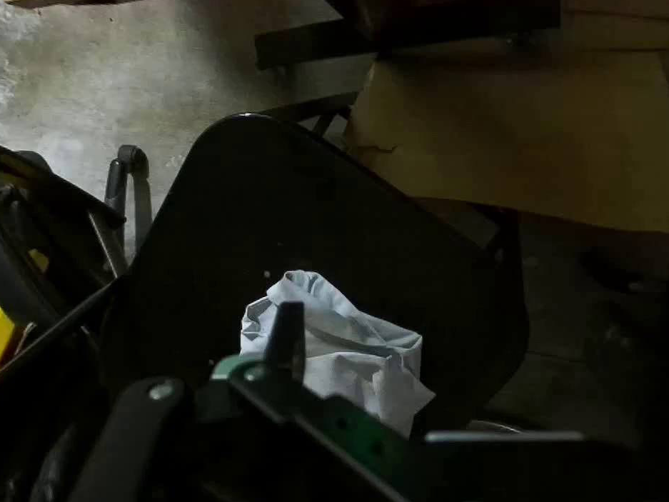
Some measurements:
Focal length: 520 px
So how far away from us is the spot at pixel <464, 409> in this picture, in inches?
21.2 in
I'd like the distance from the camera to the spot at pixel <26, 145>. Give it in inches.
56.1 in
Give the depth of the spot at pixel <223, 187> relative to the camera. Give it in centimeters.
53.2 cm
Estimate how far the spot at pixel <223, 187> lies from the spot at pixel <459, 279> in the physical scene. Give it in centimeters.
25.2 cm
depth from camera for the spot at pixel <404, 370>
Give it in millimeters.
483 mm
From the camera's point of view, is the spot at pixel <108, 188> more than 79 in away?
No
